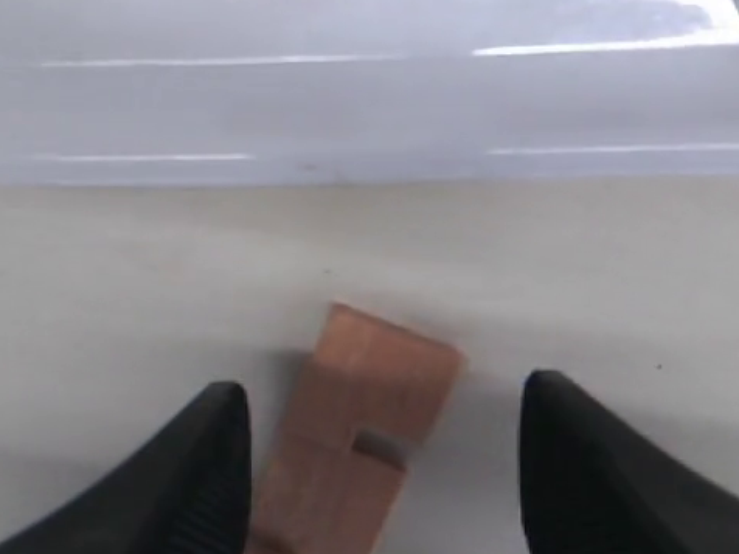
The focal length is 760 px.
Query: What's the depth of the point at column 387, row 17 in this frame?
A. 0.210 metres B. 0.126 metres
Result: B.
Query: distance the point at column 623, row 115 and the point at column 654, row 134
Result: 0.006 metres.
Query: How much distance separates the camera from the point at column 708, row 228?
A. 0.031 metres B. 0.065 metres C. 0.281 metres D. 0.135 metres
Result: D.
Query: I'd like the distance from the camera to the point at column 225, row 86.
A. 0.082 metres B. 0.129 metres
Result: B.
